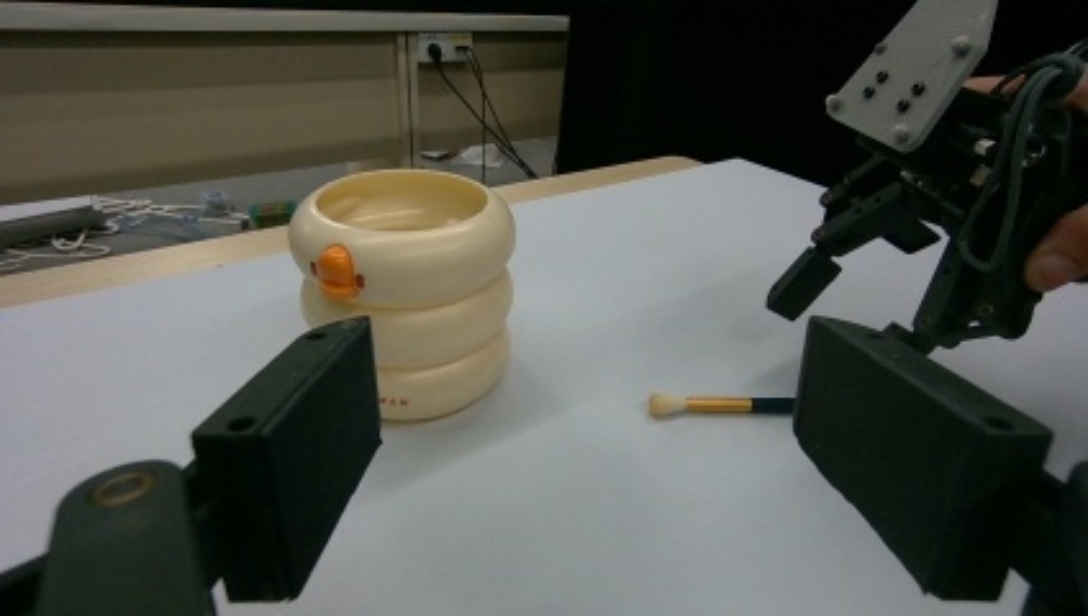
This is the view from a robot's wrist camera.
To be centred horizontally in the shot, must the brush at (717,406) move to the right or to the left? Left.
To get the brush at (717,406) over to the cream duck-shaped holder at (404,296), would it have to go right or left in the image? Left.
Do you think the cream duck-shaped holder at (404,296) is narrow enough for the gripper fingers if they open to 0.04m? Nope.
